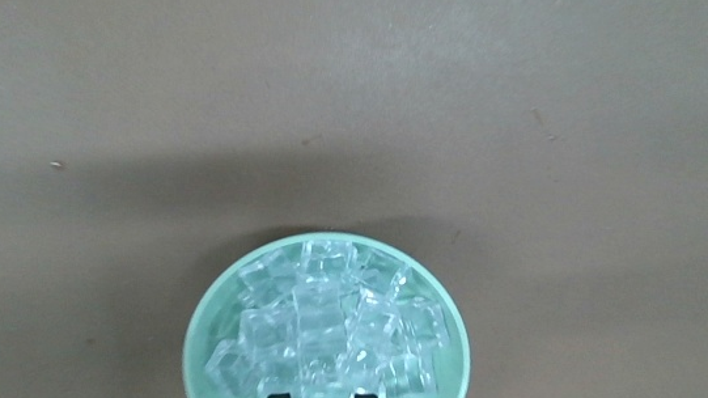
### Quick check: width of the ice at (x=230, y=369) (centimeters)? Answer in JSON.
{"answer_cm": 2.6}

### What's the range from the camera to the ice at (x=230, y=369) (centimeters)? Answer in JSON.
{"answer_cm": 25.0}

